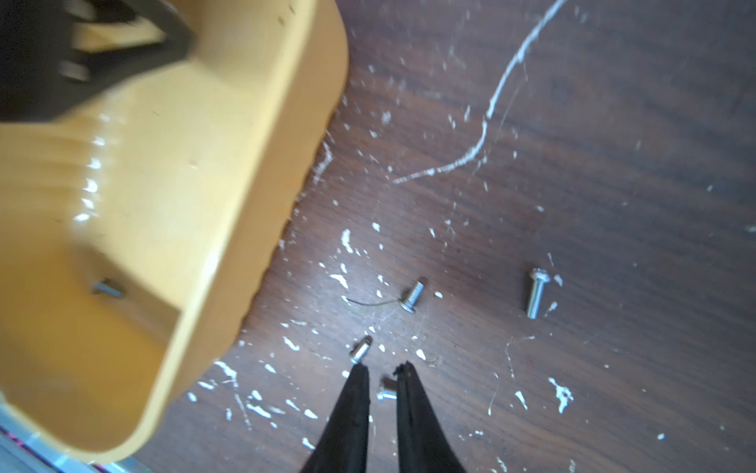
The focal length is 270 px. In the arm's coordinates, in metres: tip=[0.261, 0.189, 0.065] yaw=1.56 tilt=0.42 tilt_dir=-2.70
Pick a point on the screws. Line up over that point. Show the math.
Screws: pixel (414, 295)
Where the gripper would land: (398, 317)
Gap right in the picture ≈ 0.009 m
Gap up in the picture ≈ 0.013 m
Picture right, in the arm's axes = (cos(yaw), sin(yaw)) = (cos(1.56), sin(1.56)) = (0.011, 1.000)
Picture up, in the arm's axes = (-sin(yaw), cos(yaw)) = (-1.000, 0.011)
Move = gap right · picture right + gap up · picture up = 0.009 · (0.011, 1.000) + 0.013 · (-1.000, 0.011) = (-0.013, 0.009) m
New position = tip + move = (0.261, 0.189) + (-0.013, 0.009) = (0.248, 0.198) m
Length of the move = √((-0.013)² + 0.009²) = 0.016 m
Lined up before moving (within 0.02 m)? 0.016 < 0.02, so yes
